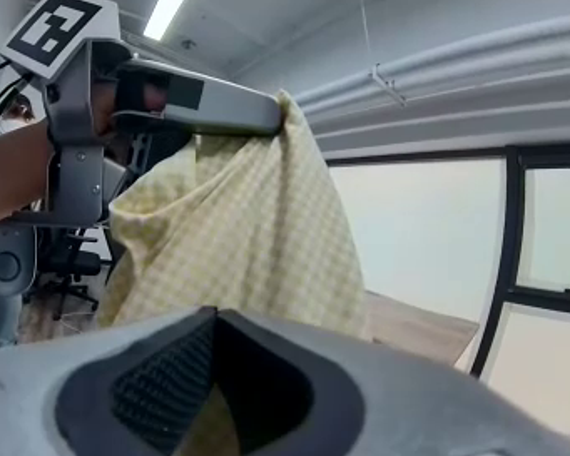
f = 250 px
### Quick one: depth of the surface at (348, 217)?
~261 cm

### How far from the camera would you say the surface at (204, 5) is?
~216 cm

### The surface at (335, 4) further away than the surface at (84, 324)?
yes

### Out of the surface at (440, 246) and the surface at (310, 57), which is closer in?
the surface at (440, 246)

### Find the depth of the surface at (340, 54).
~216 cm

